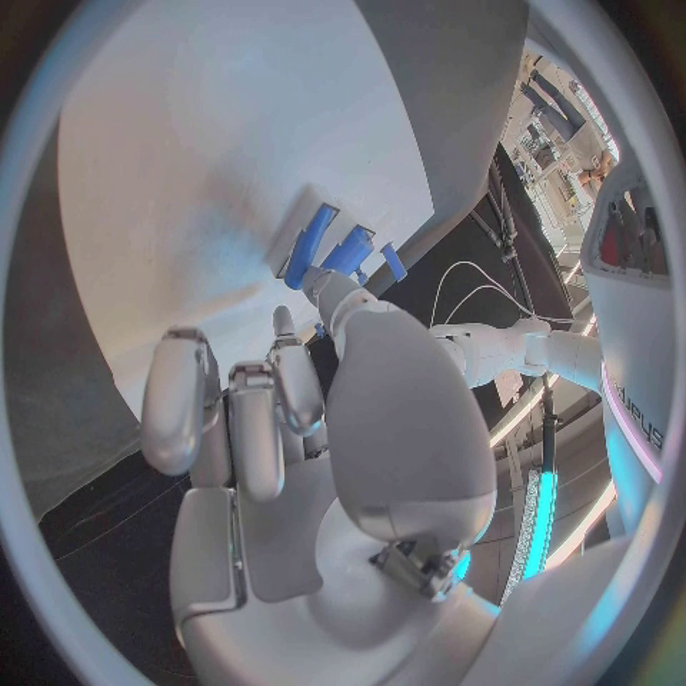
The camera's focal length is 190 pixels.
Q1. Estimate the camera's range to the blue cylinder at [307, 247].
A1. 10.9 centimetres

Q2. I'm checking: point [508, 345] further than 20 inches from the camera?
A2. no

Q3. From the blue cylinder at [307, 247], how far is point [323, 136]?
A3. 5.2 centimetres

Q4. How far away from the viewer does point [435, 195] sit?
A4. 20.4 centimetres

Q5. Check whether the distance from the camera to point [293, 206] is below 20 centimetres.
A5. yes

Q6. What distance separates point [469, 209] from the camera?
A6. 44.0 centimetres

